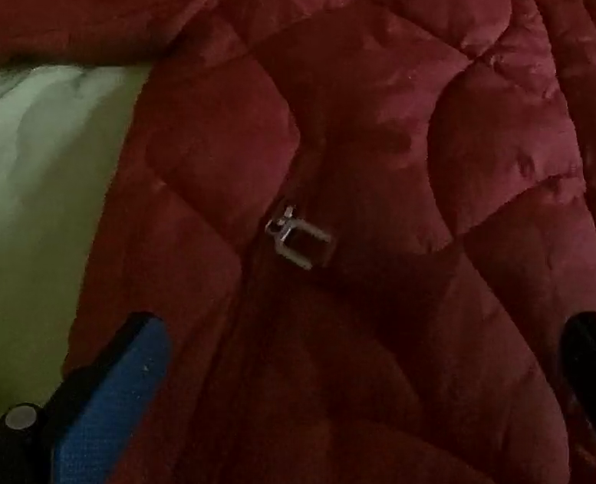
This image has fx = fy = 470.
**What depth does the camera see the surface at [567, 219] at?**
0.194m

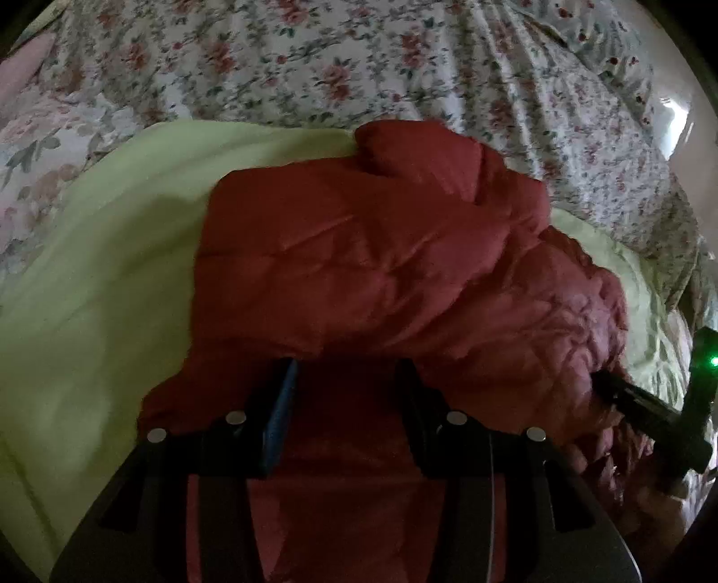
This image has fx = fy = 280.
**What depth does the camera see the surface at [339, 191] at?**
0.149m

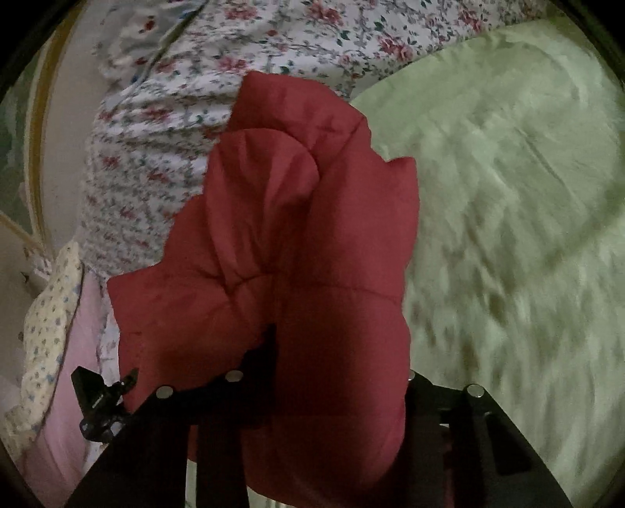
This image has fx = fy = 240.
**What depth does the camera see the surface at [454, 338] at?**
0.130m

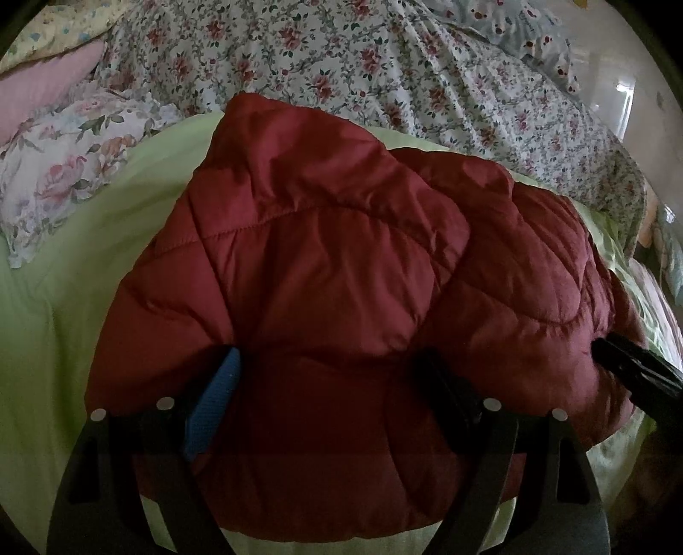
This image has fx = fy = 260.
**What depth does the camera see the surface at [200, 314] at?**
0.108m

